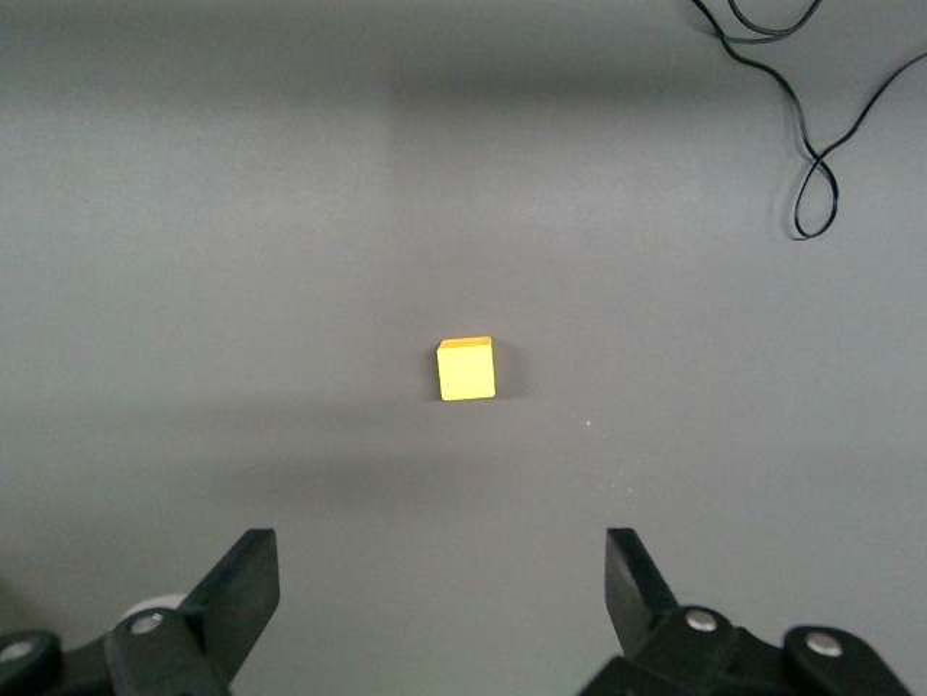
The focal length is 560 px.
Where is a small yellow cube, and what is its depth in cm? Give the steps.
Pixel: (465, 358)
Endpoints: (463, 338), (468, 397)
Size in the image = √((468 − 463)² + (397 − 338)²) = 59 px
True size ≈ 5.7 cm
Depth = focal length × true size ÷ size in the image = 560 × 5.7 ÷ 59 = 54.1 cm
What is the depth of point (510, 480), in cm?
59.7
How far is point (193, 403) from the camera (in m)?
0.591
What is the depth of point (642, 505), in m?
0.598
